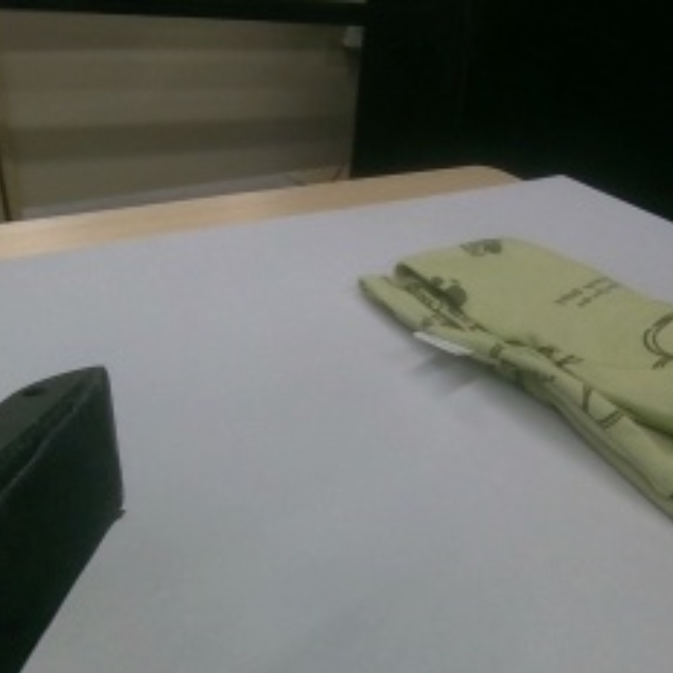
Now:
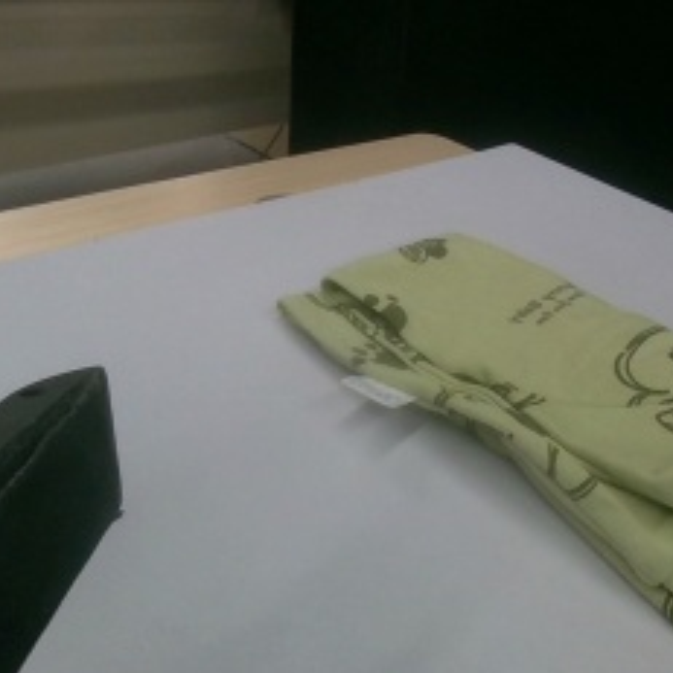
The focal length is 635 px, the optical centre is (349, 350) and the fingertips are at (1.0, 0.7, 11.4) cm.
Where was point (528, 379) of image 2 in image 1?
[568, 345]
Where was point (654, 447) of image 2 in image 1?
out of view
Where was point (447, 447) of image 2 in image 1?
[498, 393]
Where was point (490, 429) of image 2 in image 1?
[535, 376]
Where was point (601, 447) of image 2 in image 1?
[628, 394]
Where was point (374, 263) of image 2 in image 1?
[440, 255]
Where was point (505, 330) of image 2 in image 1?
[550, 309]
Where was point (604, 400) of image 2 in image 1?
[633, 363]
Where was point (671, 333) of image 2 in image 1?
out of view
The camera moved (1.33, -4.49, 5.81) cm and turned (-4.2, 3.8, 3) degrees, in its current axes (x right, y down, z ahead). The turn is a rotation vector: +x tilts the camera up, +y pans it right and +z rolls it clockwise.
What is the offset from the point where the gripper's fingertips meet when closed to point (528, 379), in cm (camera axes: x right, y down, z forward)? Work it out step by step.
Match in image 1: (568, 345)
Lens distortion: small
With the camera's turn undone = (568, 345) rotated by (4.2, -3.8, -3) degrees = (521, 289)
Shift in y = 289 − 379 = -90 px
Pixels from centre = 289 − 350 = -61 px
Depth = (focal length × move down − pixels from centre × move ahead) ÷ shift = (635 × (-4.49) − (-61) × 5.81) ÷ (-90) = (-2851.15 − (-354.41)) ÷ (-90) = -2496.74 ÷ (-90) = 27.7 cm
Right of the camera = (x − centre x) × depth ÷ focal length = (528 − 349) × 27.7 ÷ 635 = 7.8 cm
Down from the camera = (y − centre y) × depth ÷ focal length = (379 − 350) × 27.7 ÷ 635 = 1.3 cm
From the fingertips = (right, down, depth) − fingertips = (7.8, 1.3, 27.7) − (1.0, 0.7, 11.4) = (6.8, 0.6, 16.3) cm
Would closing now pinch that exact spot? no
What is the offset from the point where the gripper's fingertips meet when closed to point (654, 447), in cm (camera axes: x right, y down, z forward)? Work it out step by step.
Match in image 1: out of view, so can't triangulate
Depth by eye ≈ 23.9 cm
Right of the camera = (x − centre x) × depth ÷ focal length = (654 − 349) × 23.9 ÷ 635 = 11.5 cm
Down from the camera = (y − centre y) × depth ÷ focal length = (447 − 350) × 23.9 ÷ 635 = 3.7 cm
From the fingertips = (right, down, depth) − fingertips = (11.5, 3.7, 23.9) − (1.0, 0.7, 11.4) = (10.5, 3.0, 12.5) cm
Would closing now pinch that exact spot? no
